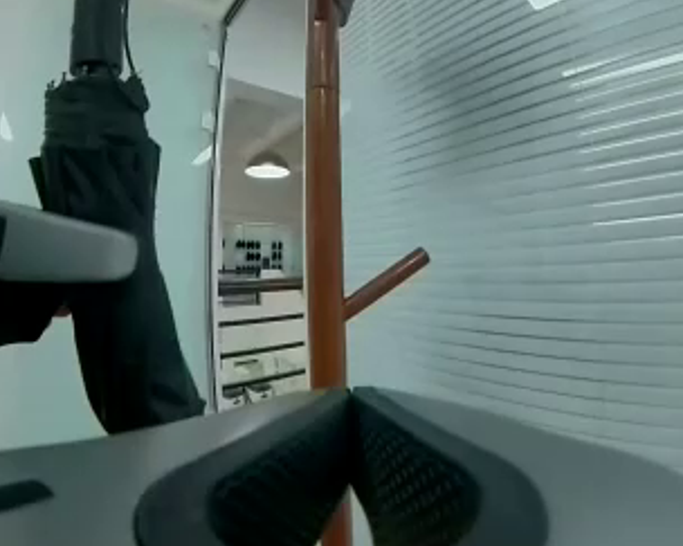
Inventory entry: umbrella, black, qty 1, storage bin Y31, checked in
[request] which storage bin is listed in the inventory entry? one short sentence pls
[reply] The listed storage bin is Y31.
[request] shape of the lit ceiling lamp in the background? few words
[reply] a shallow dome
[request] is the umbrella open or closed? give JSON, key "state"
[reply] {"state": "closed"}
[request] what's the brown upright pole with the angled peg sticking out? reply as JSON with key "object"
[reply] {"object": "coat stand"}
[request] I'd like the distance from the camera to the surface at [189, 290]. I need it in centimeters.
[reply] 152 cm
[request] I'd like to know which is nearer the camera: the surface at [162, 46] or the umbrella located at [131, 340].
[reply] The umbrella located at [131, 340]
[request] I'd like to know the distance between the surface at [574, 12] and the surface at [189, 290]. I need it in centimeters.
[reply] 164 cm
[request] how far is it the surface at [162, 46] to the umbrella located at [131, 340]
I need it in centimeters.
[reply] 189 cm
